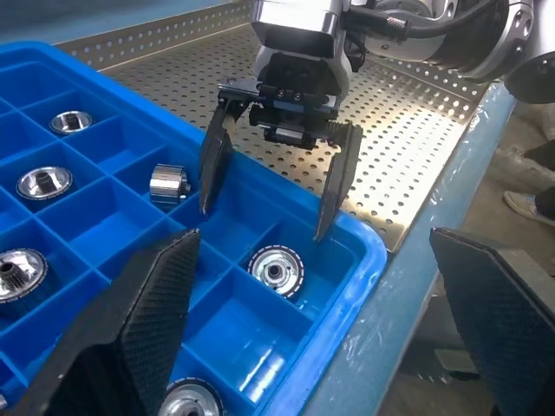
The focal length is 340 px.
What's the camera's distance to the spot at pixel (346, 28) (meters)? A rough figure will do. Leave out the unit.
0.19
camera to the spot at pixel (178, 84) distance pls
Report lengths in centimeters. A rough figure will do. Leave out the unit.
43
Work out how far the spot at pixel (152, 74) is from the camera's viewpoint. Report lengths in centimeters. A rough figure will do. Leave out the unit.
44
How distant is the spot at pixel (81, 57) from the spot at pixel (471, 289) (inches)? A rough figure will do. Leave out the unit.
18
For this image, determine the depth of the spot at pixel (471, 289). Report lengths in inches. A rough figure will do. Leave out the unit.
3
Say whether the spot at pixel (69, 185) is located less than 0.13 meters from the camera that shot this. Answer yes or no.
No.
